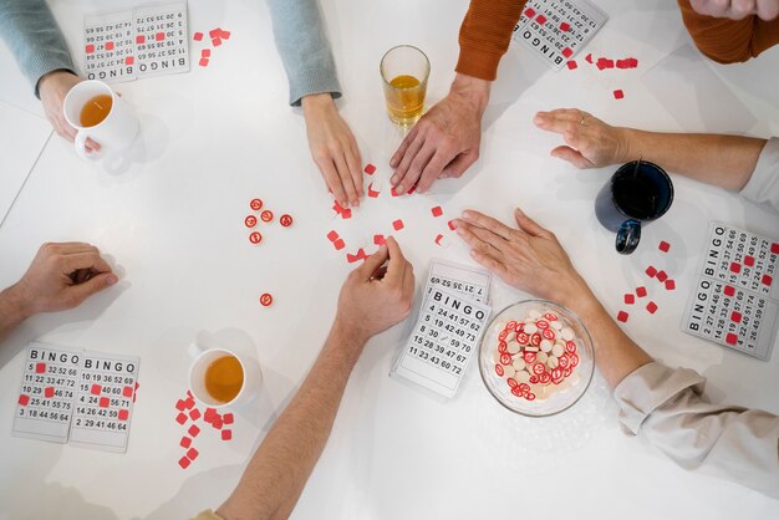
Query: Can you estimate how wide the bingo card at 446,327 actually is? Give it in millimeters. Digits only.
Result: 86
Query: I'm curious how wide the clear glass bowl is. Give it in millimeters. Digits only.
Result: 146
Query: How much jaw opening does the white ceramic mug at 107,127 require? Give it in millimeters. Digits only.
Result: 94
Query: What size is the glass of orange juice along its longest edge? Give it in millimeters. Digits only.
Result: 115
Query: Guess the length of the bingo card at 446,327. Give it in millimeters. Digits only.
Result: 170
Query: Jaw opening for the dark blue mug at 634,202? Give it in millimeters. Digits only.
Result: 82
